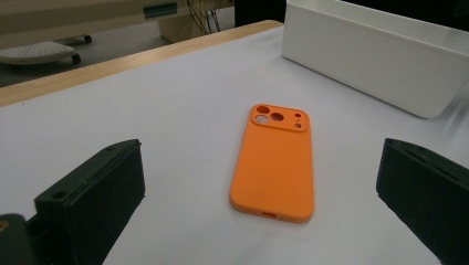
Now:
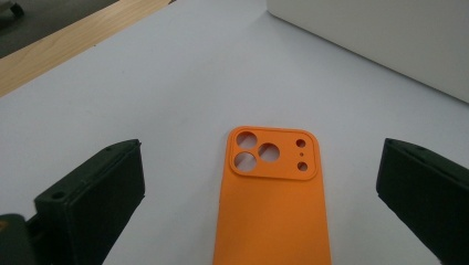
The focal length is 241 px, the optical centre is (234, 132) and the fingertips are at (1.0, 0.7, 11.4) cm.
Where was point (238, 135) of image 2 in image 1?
[257, 107]
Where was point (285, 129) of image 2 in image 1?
[288, 108]
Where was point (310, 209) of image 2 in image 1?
[301, 145]
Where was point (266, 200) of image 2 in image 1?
[273, 138]
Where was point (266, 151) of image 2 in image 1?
[274, 117]
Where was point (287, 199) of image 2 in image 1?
[286, 139]
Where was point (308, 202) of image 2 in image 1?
[299, 142]
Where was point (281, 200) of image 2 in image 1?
[283, 139]
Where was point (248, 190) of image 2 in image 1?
[262, 132]
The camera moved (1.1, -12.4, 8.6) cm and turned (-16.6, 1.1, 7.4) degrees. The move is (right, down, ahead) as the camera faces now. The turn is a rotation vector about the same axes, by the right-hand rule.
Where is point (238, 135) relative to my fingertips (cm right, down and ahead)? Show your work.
Same point in image 1: (257, 107)
Lens distortion: small
Corrected for the turn = (257, 107) rotated by (16.6, -1.1, -7.4) degrees = (246, 30)
Disparity in y = 30 - 135 = -105 px
Pixels from centre = 30 - 132 = -102 px
Depth = (focal length × move down - pixels from centre × move ahead) / disparity = (241 × (-12.4) - (-102) × 8.6) / (-105) = (-2988.4 - (-877.2)) / (-105) = -2111.2 / (-105) = 20.1 cm
Right of the camera = (x - centre x) × depth / focal length = (238 - 234) × 20.1 / 241 = 0.3 cm
Down from the camera = (y - centre y) × depth / focal length = (135 - 132) × 20.1 / 241 = 0.3 cm
From the fingertips = (right, down, depth) - fingertips = (0.3, 0.3, 20.1) - (1.0, 0.7, 11.4) = (-0.7, -0.4, 8.7) cm
Between the fingers? no
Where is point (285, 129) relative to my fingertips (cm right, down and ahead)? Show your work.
Same point in image 1: (288, 108)
Lens distortion: small
Corrected for the turn = (288, 108) rotated by (16.6, -1.1, -7.4) degrees = (279, 26)
Disparity in y = 26 - 129 = -103 px
Pixels from centre = 26 - 132 = -106 px
Depth = (focal length × move down - pixels from centre × move ahead) / disparity = (241 × (-12.4) - (-106) × 8.6) / (-103) = (-2988.4 - (-911.6)) / (-103) = -2076.8 / (-103) = 20.2 cm
Right of the camera = (x - centre x) × depth / focal length = (285 - 234) × 20.2 / 241 = 4.3 cm
Down from the camera = (y - centre y) × depth / focal length = (129 - 132) × 20.2 / 241 = -0.3 cm
From the fingertips = (right, down, depth) - fingertips = (4.3, -0.3, 20.2) - (1.0, 0.7, 11.4) = (3.3, -1.0, 8.8) cm
Between the fingers? no
